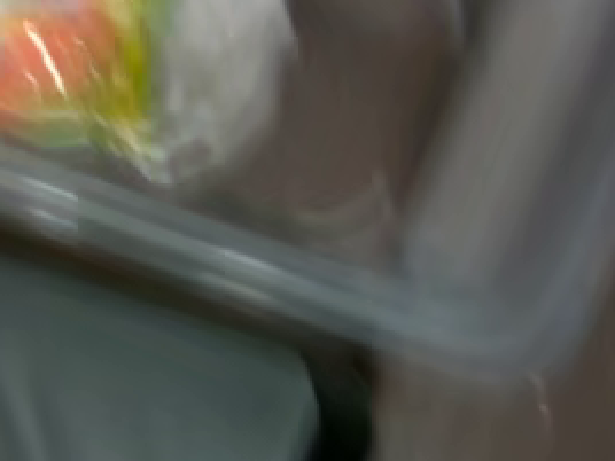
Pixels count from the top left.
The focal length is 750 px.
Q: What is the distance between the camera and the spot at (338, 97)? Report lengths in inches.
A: 9.7
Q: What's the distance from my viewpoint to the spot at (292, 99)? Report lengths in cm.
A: 24.3
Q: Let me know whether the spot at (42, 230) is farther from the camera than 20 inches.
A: No
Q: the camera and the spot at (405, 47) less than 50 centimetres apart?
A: Yes
